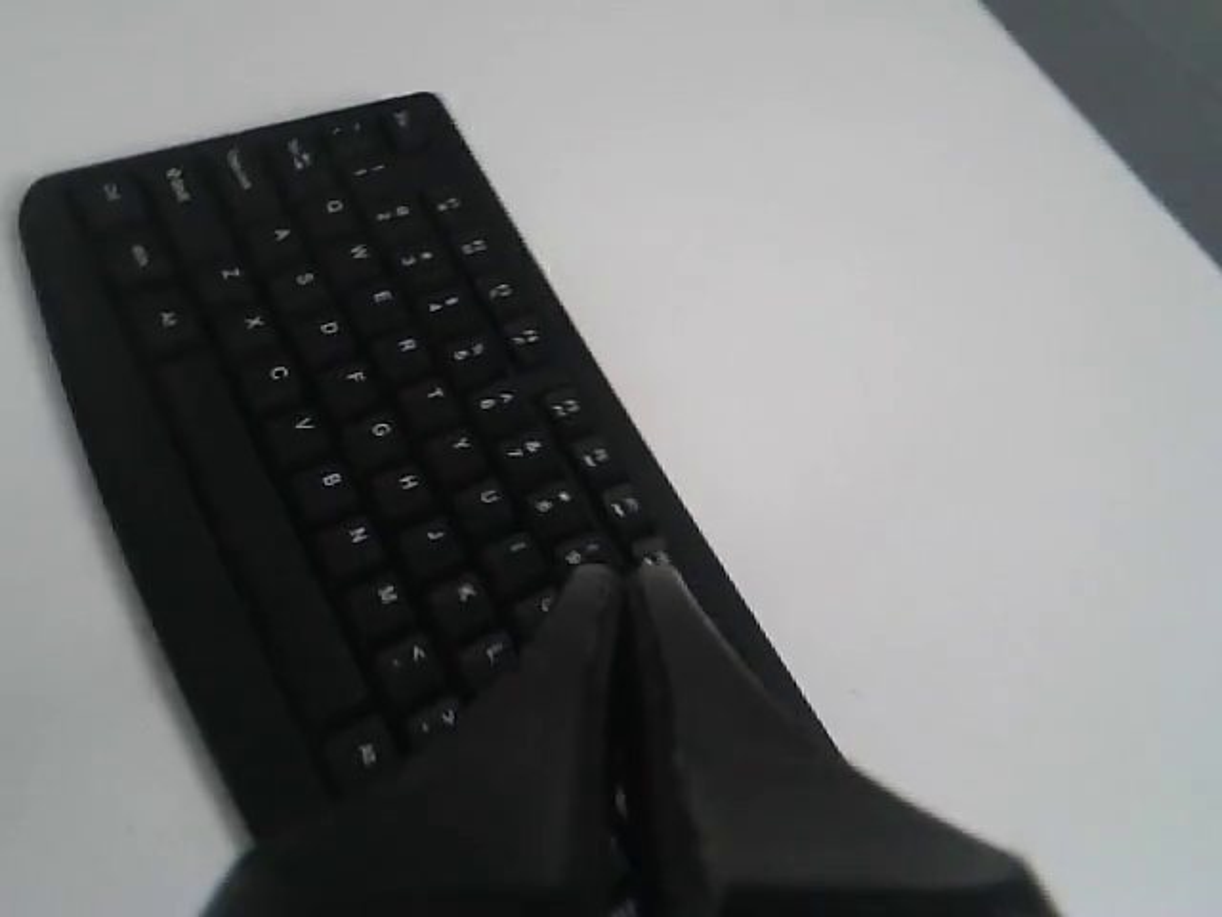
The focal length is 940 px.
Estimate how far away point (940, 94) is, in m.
0.46
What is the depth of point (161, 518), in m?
0.25
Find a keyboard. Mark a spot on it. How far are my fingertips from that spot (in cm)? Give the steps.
Where the fingertips would meet: at (621, 685), depth ≈ 12.0 cm
Keyboard: at (358, 438), depth ≈ 27.3 cm
Ahead = object depth - fingertip depth = 27.3 - 12.0 = 15.3 cm
Right of the fingertips ≈ -7.4 cm
Down from the fingertips ≈ -2.9 cm
Distance = sqrt(ahead^2 + right^2 + down^2) = sqrt(15.3^2 + (-7.4)^2 + (-2.9)^2) = 17.2 cm
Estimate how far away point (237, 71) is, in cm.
33.8
